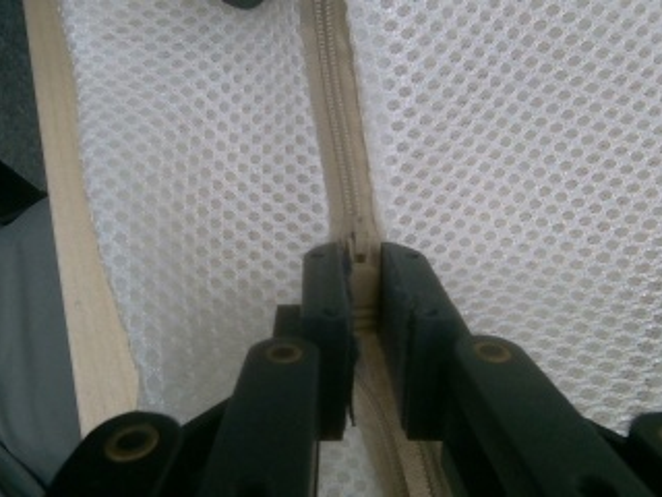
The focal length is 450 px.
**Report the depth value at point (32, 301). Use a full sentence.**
Relative to the camera, point (32, 301) sits at a depth of 200 millimeters.

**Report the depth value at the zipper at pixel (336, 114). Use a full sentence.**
Relative to the camera, the zipper at pixel (336, 114) sits at a depth of 100 millimeters.

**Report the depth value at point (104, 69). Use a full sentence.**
Relative to the camera, point (104, 69) sits at a depth of 103 millimeters.

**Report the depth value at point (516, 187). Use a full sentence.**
Relative to the camera, point (516, 187) sits at a depth of 101 millimeters.

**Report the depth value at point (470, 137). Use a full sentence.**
Relative to the camera, point (470, 137) sits at a depth of 103 millimeters.

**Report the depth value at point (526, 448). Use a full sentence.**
Relative to the camera, point (526, 448) sits at a depth of 50 millimeters.

